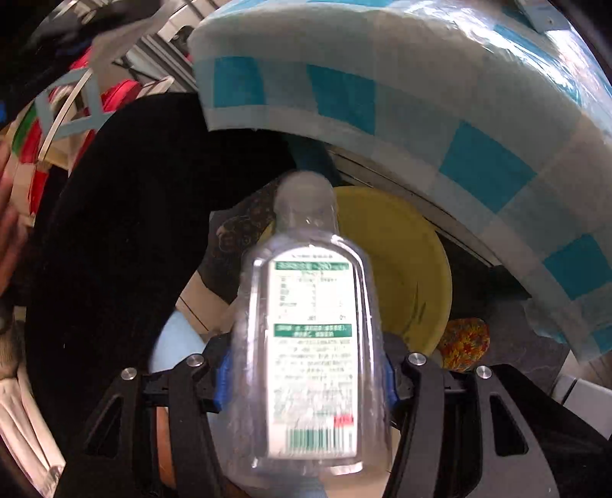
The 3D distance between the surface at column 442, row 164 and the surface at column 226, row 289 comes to 0.514 meters.
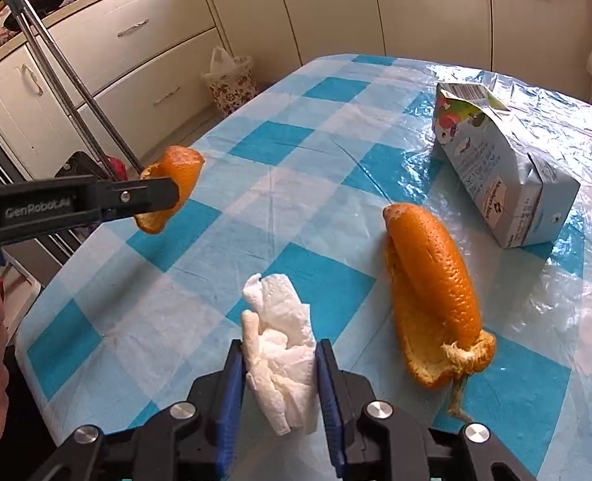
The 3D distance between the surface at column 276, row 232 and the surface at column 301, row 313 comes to 0.079 meters.
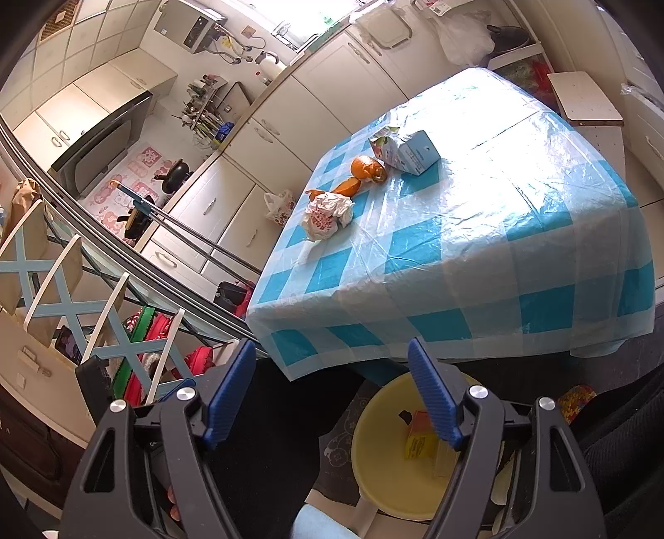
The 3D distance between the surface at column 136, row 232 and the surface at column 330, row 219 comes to 1.454 meters.
